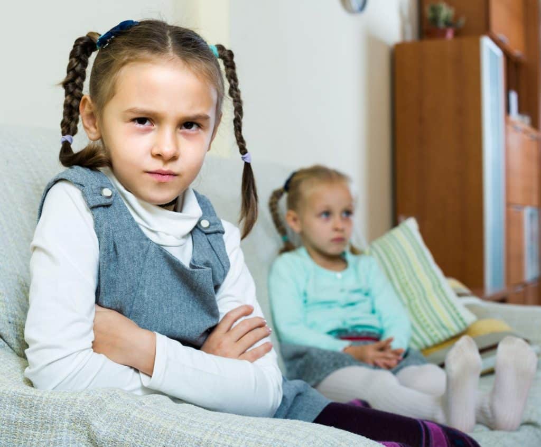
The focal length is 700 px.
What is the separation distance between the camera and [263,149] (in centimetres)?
257

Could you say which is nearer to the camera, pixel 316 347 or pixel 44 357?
pixel 44 357

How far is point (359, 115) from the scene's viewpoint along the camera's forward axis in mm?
3455

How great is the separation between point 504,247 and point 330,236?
2.39m

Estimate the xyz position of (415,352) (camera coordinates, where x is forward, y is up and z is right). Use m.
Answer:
(1.83, -0.34, 0.38)

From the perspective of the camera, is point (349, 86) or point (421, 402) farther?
point (349, 86)

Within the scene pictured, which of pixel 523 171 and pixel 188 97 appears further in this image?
pixel 523 171

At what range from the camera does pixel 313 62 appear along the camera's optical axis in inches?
117

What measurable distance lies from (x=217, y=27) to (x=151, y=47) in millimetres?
1149

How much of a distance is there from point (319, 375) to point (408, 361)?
279 millimetres

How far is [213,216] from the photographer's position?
1144mm

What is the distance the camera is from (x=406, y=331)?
1860mm

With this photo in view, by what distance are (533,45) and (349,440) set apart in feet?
15.3

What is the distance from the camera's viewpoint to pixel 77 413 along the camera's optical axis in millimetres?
755

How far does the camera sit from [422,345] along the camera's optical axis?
1943 millimetres

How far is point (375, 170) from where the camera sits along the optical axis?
366cm

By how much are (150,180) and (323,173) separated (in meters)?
0.99

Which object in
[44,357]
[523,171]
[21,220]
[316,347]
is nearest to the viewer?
[44,357]

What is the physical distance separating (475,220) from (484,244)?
132 mm

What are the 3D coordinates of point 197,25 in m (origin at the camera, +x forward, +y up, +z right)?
(2.04, 0.58, -0.21)

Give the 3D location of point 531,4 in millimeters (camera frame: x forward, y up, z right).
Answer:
(4812, 1514, 1806)

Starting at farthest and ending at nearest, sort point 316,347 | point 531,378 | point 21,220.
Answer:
point 316,347 > point 531,378 > point 21,220

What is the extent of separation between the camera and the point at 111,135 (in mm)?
989
